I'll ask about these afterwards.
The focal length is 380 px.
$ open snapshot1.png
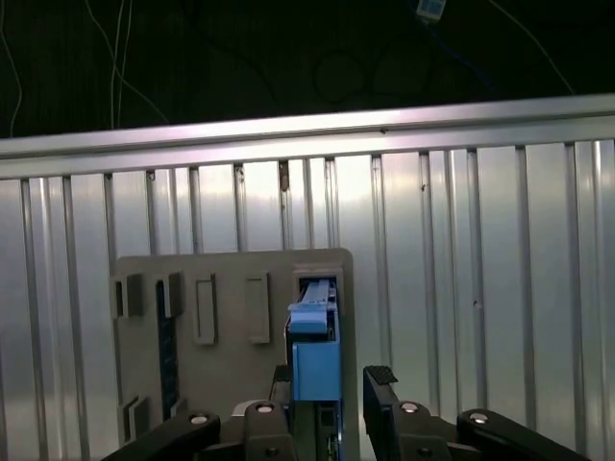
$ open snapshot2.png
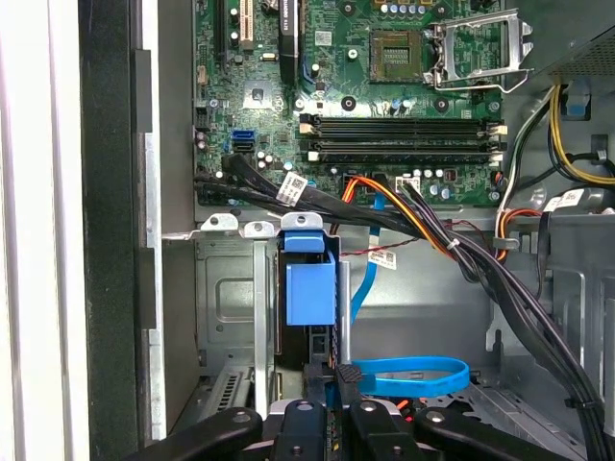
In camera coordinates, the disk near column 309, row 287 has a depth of 163 millimeters.
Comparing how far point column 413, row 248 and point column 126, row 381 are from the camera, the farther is point column 413, row 248.
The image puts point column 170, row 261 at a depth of 240 millimeters.
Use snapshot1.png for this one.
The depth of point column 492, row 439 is 98 millimeters.
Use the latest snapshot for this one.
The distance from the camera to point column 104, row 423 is 143 millimeters.
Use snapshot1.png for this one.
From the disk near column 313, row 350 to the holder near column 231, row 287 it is 168 millimeters.
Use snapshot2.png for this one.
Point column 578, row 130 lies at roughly 323 millimeters from the camera.
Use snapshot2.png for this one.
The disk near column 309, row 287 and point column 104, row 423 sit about 95 millimeters from each other.
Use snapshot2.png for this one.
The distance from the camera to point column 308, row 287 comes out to 163 millimeters.
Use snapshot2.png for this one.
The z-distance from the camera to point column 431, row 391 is 158 millimeters.
